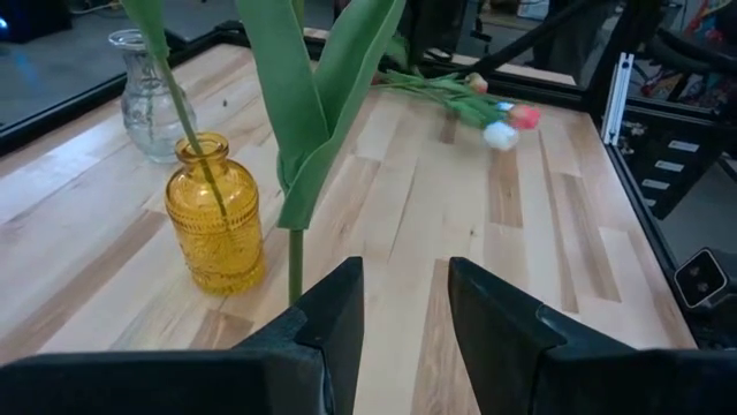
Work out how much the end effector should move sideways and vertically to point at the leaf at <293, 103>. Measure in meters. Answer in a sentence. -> That's 0.030 meters left and 0.049 meters up.
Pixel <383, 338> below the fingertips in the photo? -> Yes.
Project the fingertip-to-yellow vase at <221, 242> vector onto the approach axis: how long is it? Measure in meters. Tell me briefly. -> Roughly 0.150 meters.
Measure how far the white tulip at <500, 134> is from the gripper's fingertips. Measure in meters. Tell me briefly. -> About 0.432 meters straight-line.
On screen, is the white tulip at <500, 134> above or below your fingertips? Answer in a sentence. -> In the image, the white tulip at <500, 134> is above the fingertips.
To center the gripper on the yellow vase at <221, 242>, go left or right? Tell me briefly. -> My answer: left.
